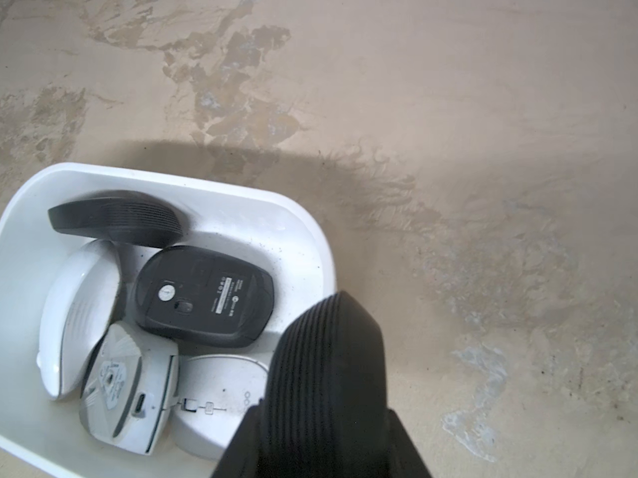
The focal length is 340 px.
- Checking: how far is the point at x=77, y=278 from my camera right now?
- 245 mm
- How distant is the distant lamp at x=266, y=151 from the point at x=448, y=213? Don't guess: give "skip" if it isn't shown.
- skip
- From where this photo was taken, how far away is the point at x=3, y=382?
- 235 mm
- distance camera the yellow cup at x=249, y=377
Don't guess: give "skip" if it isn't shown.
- skip
